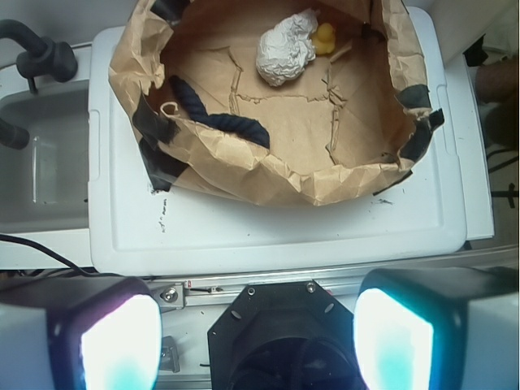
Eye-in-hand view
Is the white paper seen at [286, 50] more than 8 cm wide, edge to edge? No.
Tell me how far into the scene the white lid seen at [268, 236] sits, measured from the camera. Estimated at 28.1 cm.
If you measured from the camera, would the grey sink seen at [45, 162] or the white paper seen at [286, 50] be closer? Closer: the white paper
